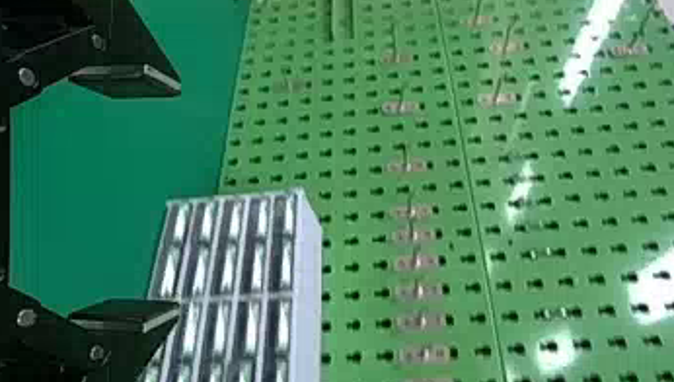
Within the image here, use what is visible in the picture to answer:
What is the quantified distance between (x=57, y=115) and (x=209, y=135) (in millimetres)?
373

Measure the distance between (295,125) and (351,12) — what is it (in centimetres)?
38.0

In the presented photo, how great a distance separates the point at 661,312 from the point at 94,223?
2.641 feet

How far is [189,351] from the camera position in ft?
1.80

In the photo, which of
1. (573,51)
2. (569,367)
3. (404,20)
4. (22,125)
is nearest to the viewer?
(22,125)

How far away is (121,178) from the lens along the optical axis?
1.918 ft

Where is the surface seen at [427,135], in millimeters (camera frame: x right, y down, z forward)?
(184, -112, 844)

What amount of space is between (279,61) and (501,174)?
0.59 meters

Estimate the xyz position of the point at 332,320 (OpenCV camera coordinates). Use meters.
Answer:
(-0.007, 0.213, 0.689)

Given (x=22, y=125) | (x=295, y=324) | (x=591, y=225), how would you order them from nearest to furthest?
(x=22, y=125)
(x=295, y=324)
(x=591, y=225)

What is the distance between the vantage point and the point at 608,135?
30.34 inches

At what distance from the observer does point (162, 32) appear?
719mm

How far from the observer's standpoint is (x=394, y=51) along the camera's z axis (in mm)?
981

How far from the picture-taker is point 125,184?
589mm

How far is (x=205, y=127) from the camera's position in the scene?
2.747 feet

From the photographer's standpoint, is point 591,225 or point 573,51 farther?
point 573,51

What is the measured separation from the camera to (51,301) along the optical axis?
1.474ft

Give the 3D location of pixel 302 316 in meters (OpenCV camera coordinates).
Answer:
(-0.046, 0.175, 0.587)

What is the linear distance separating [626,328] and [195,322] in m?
0.63

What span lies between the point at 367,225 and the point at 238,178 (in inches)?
11.35

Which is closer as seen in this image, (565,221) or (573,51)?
(565,221)

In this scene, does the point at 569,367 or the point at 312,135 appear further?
the point at 312,135

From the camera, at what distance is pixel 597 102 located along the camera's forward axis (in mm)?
813
